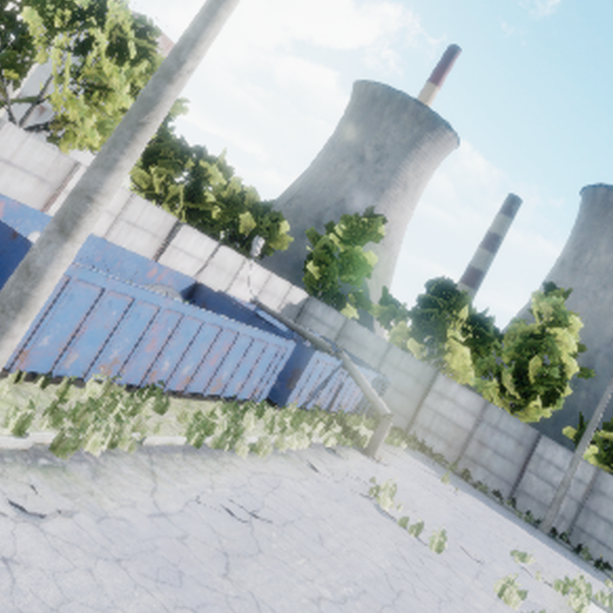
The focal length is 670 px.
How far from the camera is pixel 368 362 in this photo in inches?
1490

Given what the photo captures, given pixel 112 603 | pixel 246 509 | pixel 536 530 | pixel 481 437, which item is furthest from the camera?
pixel 481 437

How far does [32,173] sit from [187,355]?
7122 mm

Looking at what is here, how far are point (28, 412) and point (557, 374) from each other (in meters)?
29.2

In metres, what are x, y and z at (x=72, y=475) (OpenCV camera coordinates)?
(-3.32, 2.27, 10.72)

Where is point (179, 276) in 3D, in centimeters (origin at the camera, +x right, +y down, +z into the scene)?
(-412, -120, 2284)

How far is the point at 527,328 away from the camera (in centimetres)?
3608

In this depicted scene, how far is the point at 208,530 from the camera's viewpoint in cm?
1170

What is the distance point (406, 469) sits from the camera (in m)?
27.7

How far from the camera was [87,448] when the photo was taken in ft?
38.5

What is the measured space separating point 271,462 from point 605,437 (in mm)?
24374

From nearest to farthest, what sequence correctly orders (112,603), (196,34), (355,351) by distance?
(196,34), (112,603), (355,351)

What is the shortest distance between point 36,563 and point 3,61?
58.8 ft

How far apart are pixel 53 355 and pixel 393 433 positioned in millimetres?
22085

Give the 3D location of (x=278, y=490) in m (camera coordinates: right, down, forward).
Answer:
(-0.53, 3.73, 15.74)

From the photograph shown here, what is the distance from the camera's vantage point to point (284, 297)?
36957 mm

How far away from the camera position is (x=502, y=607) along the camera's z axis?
1720 centimetres

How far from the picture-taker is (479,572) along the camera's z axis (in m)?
19.1

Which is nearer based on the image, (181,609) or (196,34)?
(196,34)

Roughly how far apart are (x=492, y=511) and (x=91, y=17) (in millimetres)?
24860

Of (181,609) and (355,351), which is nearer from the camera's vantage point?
(181,609)

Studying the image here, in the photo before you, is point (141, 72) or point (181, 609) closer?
point (181, 609)

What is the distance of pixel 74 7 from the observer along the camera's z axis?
21.3 metres
